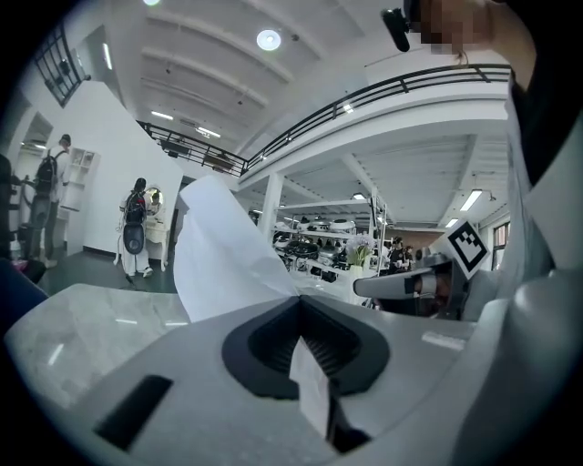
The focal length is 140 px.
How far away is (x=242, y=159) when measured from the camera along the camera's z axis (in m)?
4.75

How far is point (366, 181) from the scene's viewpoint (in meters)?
2.65

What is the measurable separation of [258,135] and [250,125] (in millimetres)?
1397

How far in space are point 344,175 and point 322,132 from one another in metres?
1.35

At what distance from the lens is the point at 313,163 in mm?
2285

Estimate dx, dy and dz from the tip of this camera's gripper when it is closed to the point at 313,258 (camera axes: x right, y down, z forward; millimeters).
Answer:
(274, 371, 1903)

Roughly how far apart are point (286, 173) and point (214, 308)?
3037 mm

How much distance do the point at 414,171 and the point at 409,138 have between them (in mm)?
1270

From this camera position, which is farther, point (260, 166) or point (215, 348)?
point (260, 166)

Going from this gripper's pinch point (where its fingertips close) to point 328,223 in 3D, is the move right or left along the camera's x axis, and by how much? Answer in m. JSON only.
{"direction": "right", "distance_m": 0.490}

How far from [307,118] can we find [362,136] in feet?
6.10

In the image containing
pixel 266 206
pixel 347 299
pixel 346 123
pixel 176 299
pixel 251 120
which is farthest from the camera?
pixel 251 120

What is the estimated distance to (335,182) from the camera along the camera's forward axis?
134.05 inches

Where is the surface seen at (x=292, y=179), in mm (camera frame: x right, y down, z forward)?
(-55, -1412, 3679)

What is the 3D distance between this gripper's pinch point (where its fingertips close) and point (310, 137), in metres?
2.49

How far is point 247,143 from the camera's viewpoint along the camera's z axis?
18.077 ft

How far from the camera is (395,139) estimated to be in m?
1.26

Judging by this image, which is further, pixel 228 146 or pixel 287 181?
pixel 228 146

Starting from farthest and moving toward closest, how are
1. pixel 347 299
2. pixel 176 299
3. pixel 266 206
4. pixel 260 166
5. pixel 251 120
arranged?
1. pixel 251 120
2. pixel 260 166
3. pixel 266 206
4. pixel 347 299
5. pixel 176 299

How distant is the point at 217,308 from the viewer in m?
0.11

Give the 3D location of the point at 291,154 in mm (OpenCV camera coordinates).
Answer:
(-75, -1503, 2500)

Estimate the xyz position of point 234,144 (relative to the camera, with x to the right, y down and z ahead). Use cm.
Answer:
(-344.5, -494.9, 675.0)

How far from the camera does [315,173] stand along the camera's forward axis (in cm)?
314.4

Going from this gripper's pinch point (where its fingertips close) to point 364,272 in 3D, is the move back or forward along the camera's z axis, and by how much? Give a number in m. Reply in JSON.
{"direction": "forward", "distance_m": 1.197}

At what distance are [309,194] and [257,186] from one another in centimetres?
164.5

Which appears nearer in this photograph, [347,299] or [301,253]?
[347,299]

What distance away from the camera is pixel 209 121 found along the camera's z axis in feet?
16.87
